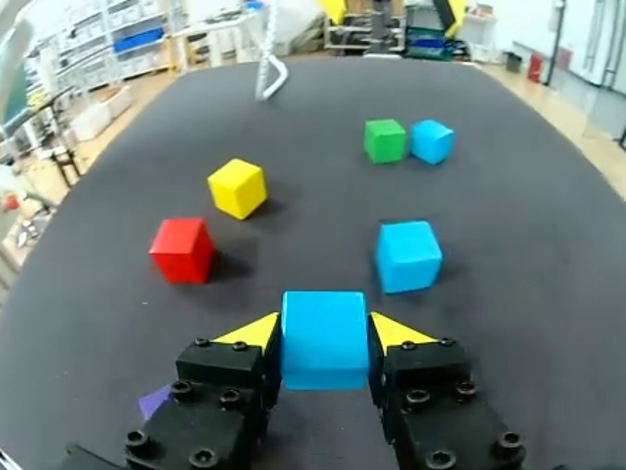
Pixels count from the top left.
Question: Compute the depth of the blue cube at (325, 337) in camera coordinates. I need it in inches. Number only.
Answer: 3.7

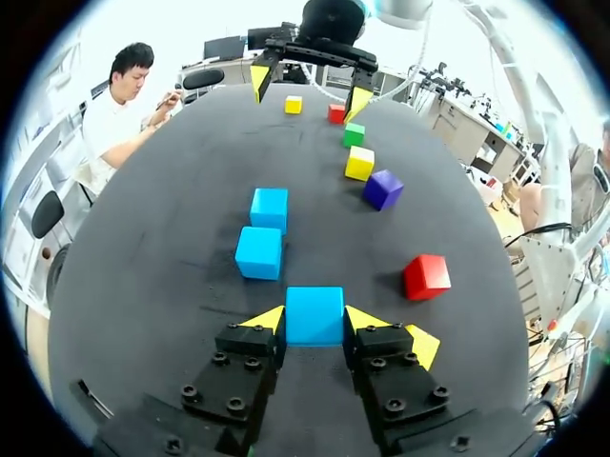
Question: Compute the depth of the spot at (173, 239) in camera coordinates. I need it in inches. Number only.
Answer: 6.5

